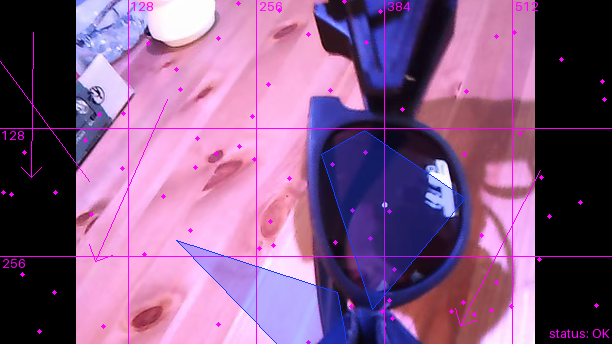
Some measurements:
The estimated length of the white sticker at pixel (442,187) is 1.5 cm.
